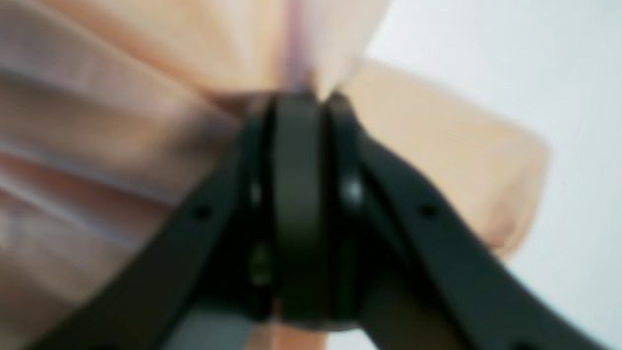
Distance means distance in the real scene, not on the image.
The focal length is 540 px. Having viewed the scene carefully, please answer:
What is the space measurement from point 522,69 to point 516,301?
0.525ft

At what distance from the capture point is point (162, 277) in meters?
0.072

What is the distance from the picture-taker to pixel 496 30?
0.198m

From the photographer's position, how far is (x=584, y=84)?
21.3 centimetres

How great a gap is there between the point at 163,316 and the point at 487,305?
0.039 metres

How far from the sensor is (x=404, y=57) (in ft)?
0.635

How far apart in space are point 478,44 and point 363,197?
0.423 feet

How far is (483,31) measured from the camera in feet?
0.646

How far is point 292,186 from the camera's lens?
0.093 meters

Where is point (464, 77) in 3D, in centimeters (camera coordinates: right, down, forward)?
(5.8, -3.7, 20.1)

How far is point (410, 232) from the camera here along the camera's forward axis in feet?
0.259

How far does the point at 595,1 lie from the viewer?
0.665 feet

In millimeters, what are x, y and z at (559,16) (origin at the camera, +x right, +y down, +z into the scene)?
(94, -60, 201)

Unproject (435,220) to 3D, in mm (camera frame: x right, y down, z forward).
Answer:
(19, 7, 82)

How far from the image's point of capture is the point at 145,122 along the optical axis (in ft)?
0.441

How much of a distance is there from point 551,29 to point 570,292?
120 millimetres
